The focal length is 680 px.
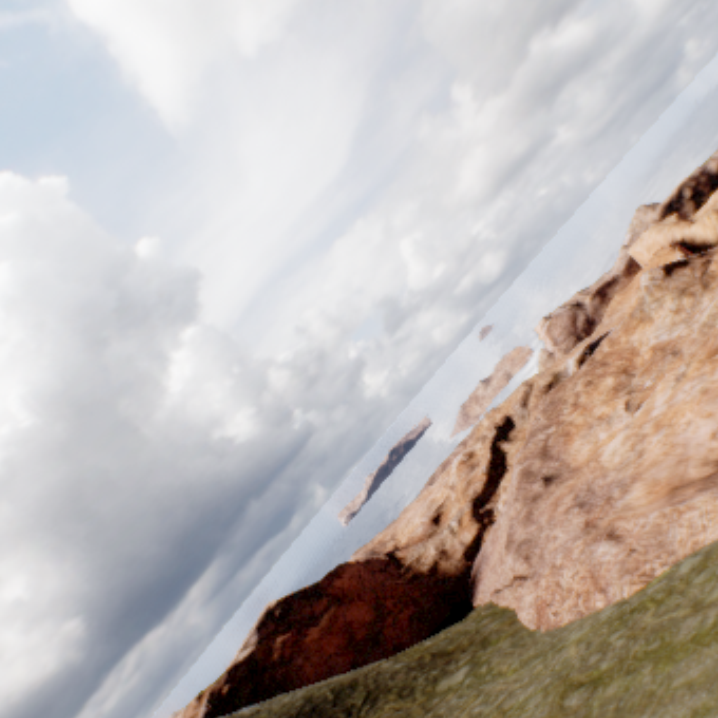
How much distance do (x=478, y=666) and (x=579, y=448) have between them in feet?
55.8

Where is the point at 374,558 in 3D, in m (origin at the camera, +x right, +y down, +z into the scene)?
(1.40, 15.98, 52.35)

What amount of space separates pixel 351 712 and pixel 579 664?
450 inches

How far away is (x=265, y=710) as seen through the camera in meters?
27.9

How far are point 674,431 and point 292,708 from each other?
18.5m

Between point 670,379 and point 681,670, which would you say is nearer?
point 681,670

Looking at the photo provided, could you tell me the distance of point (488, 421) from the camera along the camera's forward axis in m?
67.7

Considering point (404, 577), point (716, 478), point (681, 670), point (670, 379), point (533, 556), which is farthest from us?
point (404, 577)

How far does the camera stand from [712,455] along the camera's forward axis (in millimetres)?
21892

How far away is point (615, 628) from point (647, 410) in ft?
50.4

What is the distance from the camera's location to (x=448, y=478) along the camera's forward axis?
6886cm

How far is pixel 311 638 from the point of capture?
128 feet

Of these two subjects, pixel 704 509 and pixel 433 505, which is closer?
pixel 704 509

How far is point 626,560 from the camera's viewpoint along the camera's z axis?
19.4 m

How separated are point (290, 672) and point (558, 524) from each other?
18253mm

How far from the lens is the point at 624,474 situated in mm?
26043

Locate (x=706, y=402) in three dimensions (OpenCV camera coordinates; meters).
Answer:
(13.31, 1.73, 24.94)

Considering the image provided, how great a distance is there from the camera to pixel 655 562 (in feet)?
60.4

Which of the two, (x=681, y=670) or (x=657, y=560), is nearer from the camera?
(x=681, y=670)

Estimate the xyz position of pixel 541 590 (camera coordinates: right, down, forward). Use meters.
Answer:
(6.74, 8.53, 23.74)

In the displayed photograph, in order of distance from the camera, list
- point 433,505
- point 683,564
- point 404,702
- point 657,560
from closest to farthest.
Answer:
point 683,564, point 657,560, point 404,702, point 433,505

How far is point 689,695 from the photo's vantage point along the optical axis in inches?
412

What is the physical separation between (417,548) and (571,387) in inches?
772
